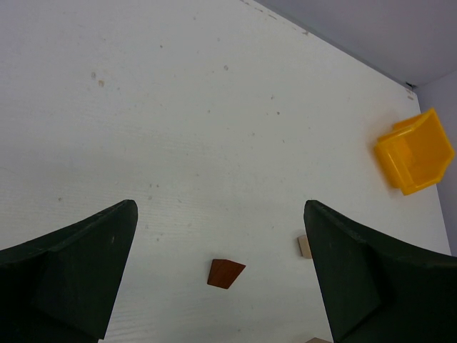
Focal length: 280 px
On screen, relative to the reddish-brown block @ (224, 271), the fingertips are higher.
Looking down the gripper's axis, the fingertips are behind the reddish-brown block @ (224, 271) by 49 millimeters.
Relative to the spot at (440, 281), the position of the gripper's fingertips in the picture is higher.
